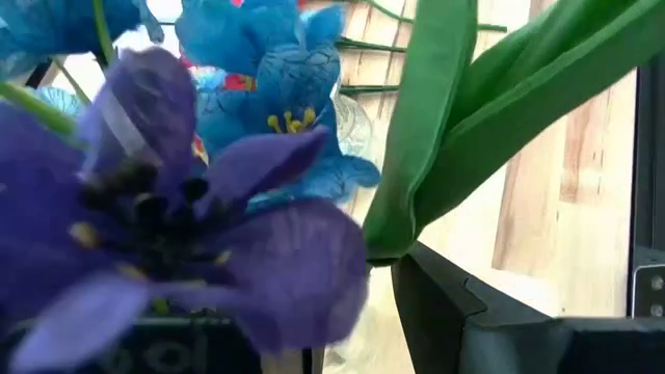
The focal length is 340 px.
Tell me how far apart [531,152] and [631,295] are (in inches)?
5.14

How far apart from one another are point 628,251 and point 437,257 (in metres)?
0.265

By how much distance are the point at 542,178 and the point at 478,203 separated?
0.192 ft

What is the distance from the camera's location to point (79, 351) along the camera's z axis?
0.036 metres

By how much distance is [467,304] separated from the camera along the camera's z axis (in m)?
0.063

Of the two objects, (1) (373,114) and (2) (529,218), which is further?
(1) (373,114)

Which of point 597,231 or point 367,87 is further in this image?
point 367,87

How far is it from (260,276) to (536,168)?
30.1 cm

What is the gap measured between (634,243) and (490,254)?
0.106 metres

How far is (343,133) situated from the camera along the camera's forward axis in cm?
34.4

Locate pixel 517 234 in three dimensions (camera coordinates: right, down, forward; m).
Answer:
(0.153, 0.037, 0.280)

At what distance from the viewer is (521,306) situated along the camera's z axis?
0.062 metres

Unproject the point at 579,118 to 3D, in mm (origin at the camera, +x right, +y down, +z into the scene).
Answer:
(220, -64, 299)

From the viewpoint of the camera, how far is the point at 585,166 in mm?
285

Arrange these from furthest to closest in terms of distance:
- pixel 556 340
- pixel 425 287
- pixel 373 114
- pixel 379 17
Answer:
pixel 379 17 → pixel 373 114 → pixel 425 287 → pixel 556 340

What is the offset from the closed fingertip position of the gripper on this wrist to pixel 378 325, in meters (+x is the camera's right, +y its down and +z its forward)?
(0.027, 0.095, 0.172)

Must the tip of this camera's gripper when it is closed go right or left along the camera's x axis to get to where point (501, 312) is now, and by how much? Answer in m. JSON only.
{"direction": "right", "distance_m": 0.020}

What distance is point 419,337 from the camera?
7.9cm

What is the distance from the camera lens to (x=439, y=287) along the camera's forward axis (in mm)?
69

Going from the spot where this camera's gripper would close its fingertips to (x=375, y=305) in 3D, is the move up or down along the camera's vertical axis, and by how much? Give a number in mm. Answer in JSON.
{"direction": "down", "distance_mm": 80}

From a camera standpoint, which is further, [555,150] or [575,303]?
[555,150]

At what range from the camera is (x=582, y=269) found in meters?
0.261

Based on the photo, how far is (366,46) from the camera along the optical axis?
37.5 centimetres

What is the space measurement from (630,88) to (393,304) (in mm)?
285

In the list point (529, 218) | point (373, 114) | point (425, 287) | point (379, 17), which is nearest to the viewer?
point (425, 287)

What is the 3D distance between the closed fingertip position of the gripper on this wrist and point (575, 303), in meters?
0.237

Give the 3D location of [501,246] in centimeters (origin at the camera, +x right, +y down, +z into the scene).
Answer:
(13.9, 4.8, 28.0)
